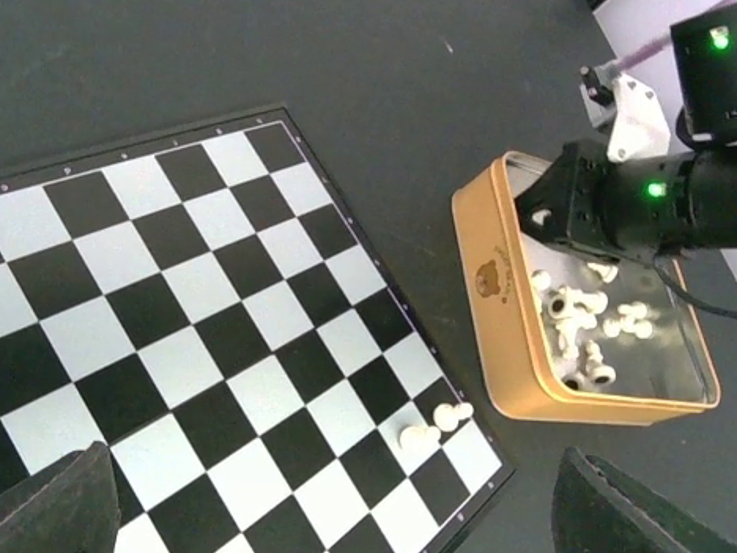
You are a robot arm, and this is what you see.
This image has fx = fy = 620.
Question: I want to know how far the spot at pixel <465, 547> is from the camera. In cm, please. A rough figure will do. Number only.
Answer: 36

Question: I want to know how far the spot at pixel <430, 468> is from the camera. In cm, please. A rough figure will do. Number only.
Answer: 35

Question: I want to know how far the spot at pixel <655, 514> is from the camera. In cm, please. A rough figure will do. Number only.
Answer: 7

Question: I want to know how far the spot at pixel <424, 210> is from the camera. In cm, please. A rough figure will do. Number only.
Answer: 46

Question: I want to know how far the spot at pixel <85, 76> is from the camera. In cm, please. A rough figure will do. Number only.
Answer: 35

